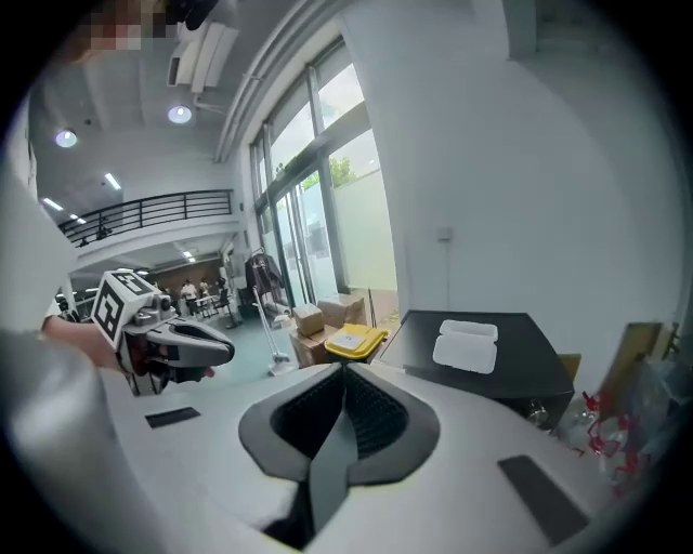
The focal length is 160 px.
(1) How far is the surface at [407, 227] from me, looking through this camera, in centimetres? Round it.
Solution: Estimated at 113 centimetres.
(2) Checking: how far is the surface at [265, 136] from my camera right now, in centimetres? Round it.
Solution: It's roughly 272 centimetres from the lens.
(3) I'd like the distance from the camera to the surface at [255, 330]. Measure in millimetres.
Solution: Depth: 2874 millimetres.
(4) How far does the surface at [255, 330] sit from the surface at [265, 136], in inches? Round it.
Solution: Roughly 164 inches.
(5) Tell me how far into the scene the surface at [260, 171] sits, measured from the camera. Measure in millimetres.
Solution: I'd say 3247 millimetres.
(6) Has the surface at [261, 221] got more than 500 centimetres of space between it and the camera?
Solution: No.
